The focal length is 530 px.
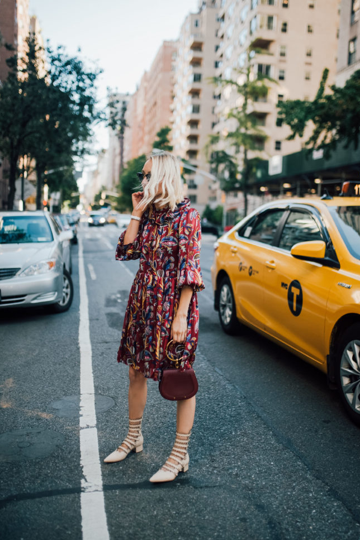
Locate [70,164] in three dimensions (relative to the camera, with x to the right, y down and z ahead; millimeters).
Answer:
(-7637, -7382, 36706)

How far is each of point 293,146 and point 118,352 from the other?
52.8 meters

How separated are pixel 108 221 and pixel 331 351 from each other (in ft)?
248

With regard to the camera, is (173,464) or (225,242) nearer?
(173,464)

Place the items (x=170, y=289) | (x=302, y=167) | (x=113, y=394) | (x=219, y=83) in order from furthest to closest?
(x=219, y=83), (x=302, y=167), (x=113, y=394), (x=170, y=289)

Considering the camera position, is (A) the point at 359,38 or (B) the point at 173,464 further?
(A) the point at 359,38

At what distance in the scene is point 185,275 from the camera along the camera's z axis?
294cm

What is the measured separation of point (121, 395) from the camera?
456 centimetres

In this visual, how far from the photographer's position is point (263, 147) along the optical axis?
52197mm

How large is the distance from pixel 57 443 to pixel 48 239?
541cm

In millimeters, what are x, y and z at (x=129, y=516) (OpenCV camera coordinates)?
(-258, 1261, 2689)

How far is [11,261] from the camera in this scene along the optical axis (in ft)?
24.4

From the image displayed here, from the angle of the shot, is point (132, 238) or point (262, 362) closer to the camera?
point (132, 238)

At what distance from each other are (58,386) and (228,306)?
2692 millimetres

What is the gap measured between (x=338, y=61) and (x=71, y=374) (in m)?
32.0

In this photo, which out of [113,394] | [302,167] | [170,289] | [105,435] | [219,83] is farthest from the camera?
[219,83]

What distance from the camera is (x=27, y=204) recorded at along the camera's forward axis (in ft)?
127

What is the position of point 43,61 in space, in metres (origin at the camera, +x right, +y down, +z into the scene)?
(-5.70, -8.72, 21.88)

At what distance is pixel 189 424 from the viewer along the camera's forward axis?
3.13 metres

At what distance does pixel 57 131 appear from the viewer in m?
22.9

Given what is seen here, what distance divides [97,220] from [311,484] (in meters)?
60.5

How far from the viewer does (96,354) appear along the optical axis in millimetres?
5927

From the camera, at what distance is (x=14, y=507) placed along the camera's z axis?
2.74 m
